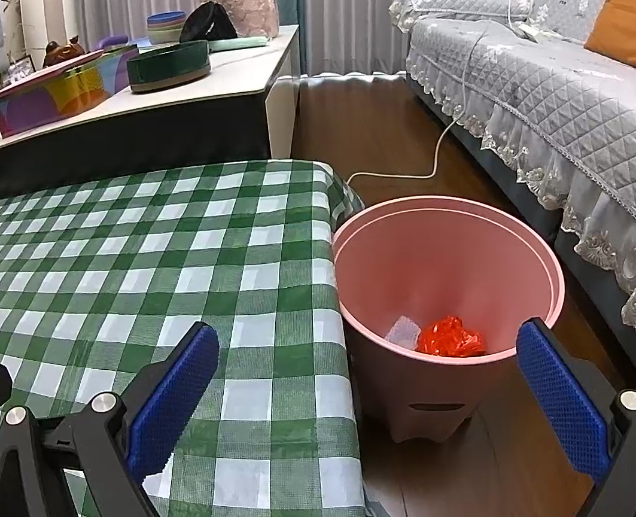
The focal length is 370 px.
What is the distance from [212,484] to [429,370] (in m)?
0.186

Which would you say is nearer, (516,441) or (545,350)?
(545,350)

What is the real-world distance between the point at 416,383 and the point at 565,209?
495mm

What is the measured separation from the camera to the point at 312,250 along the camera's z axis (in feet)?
1.073

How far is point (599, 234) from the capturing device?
473 mm

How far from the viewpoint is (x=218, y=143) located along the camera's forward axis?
0.464 metres

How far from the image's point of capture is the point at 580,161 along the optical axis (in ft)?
1.634

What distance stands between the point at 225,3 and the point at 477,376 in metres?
0.993

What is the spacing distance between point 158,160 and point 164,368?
456 mm

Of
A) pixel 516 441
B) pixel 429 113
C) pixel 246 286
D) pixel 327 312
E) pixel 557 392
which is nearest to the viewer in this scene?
pixel 557 392

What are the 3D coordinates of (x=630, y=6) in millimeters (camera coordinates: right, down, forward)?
(983, -799, 634)

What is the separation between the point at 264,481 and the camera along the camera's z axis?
0.179 meters

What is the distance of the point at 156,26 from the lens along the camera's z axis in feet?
2.579

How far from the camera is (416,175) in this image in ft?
3.423

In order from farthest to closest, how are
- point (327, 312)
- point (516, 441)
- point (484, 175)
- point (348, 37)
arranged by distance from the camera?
point (348, 37)
point (484, 175)
point (516, 441)
point (327, 312)

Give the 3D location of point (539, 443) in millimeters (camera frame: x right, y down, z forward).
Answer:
(314, 286, 421)

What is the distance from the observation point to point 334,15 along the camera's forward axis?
184.2 centimetres

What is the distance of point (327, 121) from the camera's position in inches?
57.24

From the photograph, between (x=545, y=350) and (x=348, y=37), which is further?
(x=348, y=37)

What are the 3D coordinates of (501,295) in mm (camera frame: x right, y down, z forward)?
(234, 52, 432)

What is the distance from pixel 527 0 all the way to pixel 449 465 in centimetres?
207.2

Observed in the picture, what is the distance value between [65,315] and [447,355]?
441 millimetres

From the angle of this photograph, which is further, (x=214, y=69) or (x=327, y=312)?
(x=214, y=69)
